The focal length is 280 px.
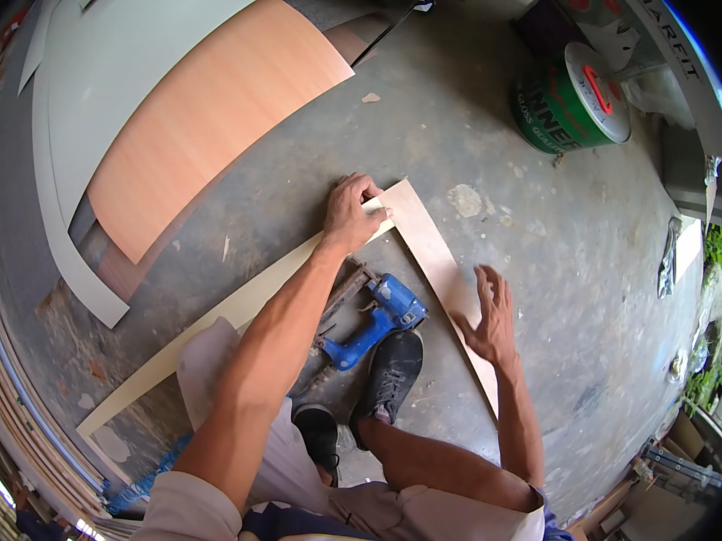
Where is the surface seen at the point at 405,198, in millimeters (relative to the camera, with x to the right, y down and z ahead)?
(74, -119, 452)

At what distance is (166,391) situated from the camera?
524 mm

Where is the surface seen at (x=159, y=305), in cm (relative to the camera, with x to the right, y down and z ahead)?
(-43.5, 7.0, 48.7)

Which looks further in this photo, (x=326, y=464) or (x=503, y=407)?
(x=326, y=464)

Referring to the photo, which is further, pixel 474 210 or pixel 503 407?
pixel 474 210

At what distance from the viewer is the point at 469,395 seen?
0.565 meters

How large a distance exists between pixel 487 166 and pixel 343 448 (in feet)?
2.298

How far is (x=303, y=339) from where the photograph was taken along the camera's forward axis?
0.313 metres

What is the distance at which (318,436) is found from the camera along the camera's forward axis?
0.522m

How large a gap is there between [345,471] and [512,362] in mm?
518

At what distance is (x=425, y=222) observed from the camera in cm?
46.3

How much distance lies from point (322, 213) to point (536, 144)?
466mm

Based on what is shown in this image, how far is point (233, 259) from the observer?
1.578 feet

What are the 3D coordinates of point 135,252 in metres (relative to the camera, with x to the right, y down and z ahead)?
(-0.420, -0.042, 0.398)

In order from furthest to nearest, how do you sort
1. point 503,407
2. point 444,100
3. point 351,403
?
point 351,403, point 444,100, point 503,407

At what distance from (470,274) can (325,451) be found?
46.9 cm

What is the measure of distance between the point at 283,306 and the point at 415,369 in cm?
31.6

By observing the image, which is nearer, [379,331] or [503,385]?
[503,385]

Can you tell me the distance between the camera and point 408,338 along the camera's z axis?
1.627 ft

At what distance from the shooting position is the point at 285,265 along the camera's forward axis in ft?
1.497

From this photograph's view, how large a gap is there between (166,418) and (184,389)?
44.9 cm

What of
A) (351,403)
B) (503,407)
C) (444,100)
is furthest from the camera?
(351,403)

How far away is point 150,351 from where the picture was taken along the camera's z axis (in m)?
0.505
